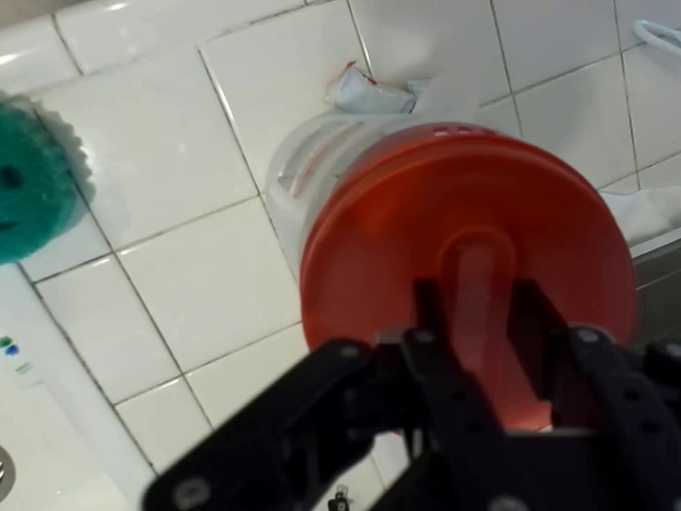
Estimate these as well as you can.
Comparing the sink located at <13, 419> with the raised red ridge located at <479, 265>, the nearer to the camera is the raised red ridge.
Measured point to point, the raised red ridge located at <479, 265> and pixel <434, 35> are 292 mm apart.
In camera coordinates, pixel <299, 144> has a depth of 378 mm.
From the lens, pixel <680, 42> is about 436 mm away.
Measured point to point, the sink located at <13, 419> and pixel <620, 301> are 647 mm apart.
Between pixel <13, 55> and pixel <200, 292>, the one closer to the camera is pixel <13, 55>.
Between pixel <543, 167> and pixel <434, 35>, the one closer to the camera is pixel <543, 167>.
